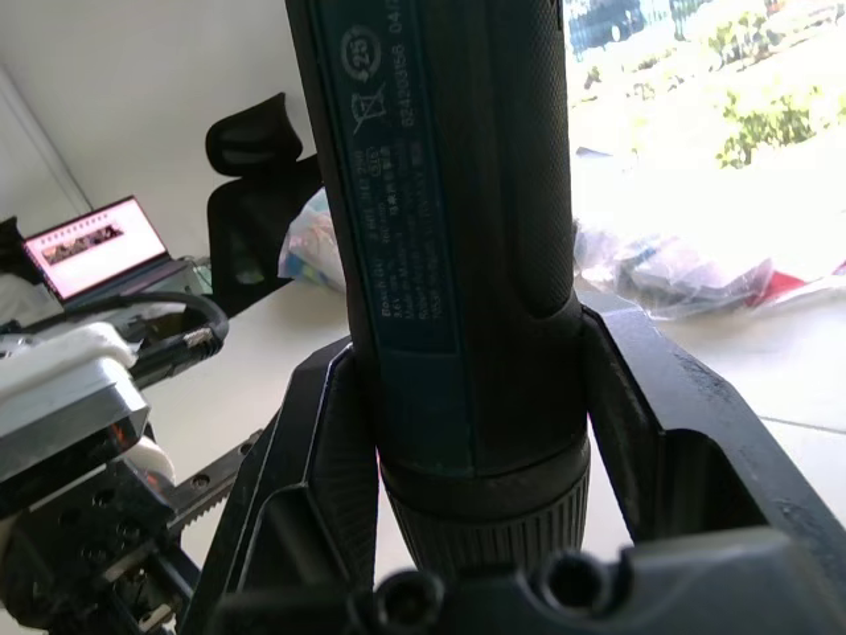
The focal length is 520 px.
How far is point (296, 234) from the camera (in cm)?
64.4
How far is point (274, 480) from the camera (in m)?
0.06
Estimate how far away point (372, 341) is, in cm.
7.5
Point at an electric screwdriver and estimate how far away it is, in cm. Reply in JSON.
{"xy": [436, 98], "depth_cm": 6.0}
